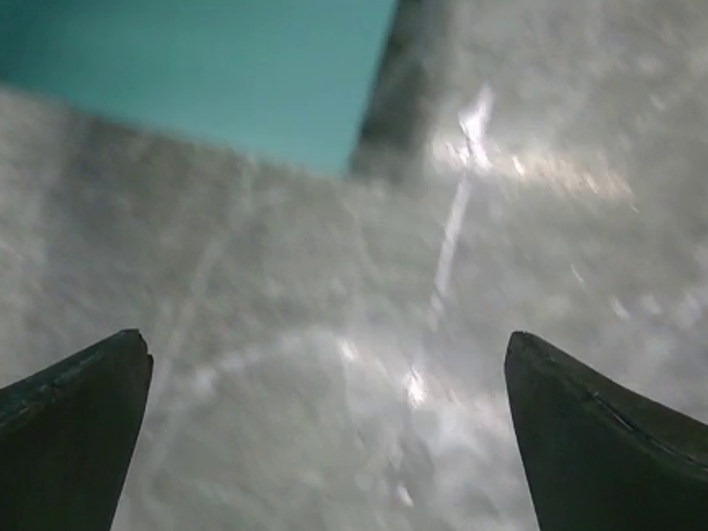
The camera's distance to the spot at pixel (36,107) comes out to 394 millimetres.
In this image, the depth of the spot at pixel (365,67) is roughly 246 millimetres.
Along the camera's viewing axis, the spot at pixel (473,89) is 257 millimetres out.
